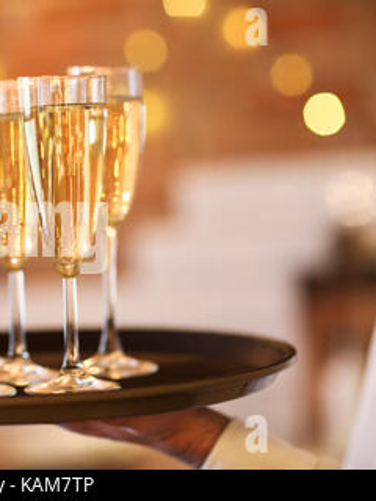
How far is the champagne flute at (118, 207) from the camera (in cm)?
132.1
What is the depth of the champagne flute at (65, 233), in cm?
116.0
